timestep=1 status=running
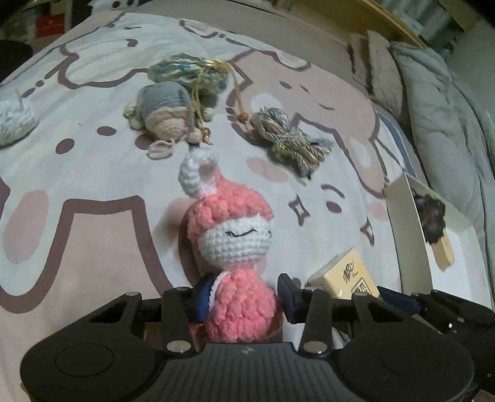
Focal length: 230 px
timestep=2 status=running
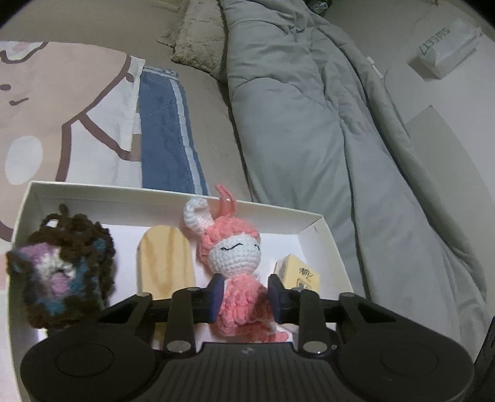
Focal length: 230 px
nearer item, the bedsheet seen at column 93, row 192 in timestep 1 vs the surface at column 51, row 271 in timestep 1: the surface at column 51, row 271 in timestep 1
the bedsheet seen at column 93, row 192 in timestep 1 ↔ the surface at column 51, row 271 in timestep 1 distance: 7.1 cm
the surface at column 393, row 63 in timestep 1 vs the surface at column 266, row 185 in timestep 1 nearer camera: the surface at column 266, row 185 in timestep 1
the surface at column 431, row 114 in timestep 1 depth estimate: 45.2 cm
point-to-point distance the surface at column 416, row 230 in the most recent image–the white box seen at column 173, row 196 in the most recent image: 33.5 cm
